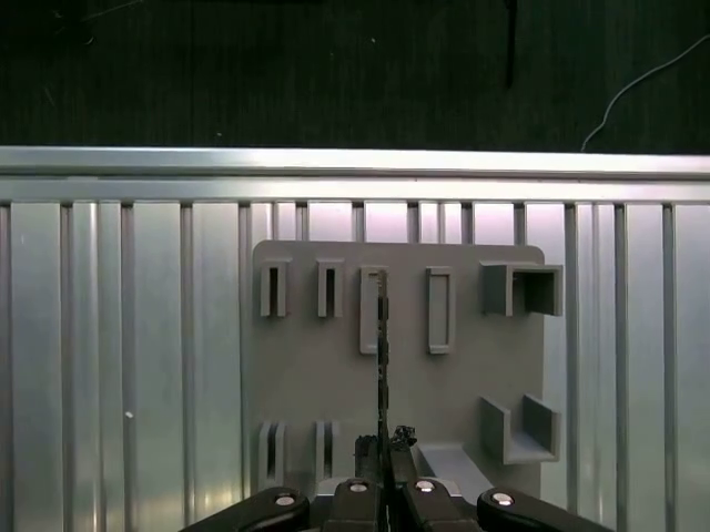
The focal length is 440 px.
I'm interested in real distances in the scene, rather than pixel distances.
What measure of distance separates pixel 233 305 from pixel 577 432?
269 mm

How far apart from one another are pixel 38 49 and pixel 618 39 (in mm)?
1549

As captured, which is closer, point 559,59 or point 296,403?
point 296,403

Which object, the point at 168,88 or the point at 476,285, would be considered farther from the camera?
the point at 168,88

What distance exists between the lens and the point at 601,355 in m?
0.327

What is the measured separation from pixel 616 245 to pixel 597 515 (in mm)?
204

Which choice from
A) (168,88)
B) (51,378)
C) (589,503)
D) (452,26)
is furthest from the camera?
(452,26)

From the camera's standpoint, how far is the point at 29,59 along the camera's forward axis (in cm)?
107.8

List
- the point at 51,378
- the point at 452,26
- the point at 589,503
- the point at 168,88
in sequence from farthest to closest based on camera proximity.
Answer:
the point at 452,26
the point at 168,88
the point at 589,503
the point at 51,378

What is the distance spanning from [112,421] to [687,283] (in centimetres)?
43.2

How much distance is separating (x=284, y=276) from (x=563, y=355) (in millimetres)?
211

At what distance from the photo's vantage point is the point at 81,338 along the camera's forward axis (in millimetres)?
294

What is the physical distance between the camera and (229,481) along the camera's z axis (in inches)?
11.94

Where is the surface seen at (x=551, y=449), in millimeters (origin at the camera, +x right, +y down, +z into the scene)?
(126, 113, 277)

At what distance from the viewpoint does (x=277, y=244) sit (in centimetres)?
29.9

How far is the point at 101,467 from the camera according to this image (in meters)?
0.296

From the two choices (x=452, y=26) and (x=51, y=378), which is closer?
(x=51, y=378)

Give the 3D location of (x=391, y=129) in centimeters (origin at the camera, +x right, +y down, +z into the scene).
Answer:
(10.0, -38.1, 117.0)

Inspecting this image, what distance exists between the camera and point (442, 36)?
118.7 cm

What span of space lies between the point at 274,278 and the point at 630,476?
0.304 metres

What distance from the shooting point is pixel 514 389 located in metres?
0.312

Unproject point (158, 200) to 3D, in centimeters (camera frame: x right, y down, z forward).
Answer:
(-13.3, -4.9, 29.9)

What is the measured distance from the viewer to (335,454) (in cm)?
28.8
